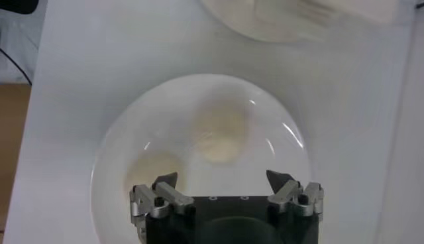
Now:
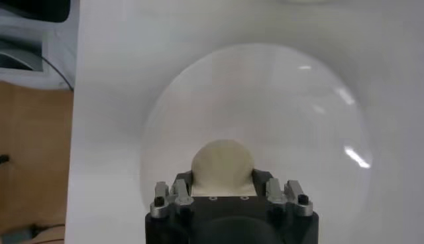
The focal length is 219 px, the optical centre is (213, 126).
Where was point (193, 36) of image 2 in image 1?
[159, 58]
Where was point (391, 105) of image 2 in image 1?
[330, 136]
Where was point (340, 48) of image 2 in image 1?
[291, 83]
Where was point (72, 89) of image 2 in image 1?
[31, 84]
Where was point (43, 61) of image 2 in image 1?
[1, 53]
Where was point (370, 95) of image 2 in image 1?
[313, 126]
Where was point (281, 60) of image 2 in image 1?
[238, 89]
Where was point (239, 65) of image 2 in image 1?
[199, 90]
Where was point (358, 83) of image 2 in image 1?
[304, 115]
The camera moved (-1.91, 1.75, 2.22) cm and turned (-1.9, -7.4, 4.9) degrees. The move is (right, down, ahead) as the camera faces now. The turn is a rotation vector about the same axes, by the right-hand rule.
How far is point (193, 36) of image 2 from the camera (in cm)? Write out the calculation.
In image 1: (159, 58)
Lens distortion: small
Without the rotation = (159, 58) rotated by (1.9, 7.4, -4.9) degrees = (182, 55)
Disparity in y = 55 - 36 = 19 px
Pixels from centre = 55 - 126 = -71 px
Depth = (focal length × move down - pixels from centre × move ahead) / disparity = (219 × 1.75 - (-71) × 2.22) / 19 = (383.25 - (-157.62)) / 19 = 540.87 / 19 = 28.5 cm
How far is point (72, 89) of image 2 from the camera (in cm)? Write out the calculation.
In image 1: (31, 84)
Lens distortion: small
Without the rotation = (31, 84) rotated by (1.9, 7.4, -4.9) degrees = (71, 94)
Disparity in y = 94 - 89 = 5 px, too small to triangulate
Estimated depth ≈ 79.5 cm
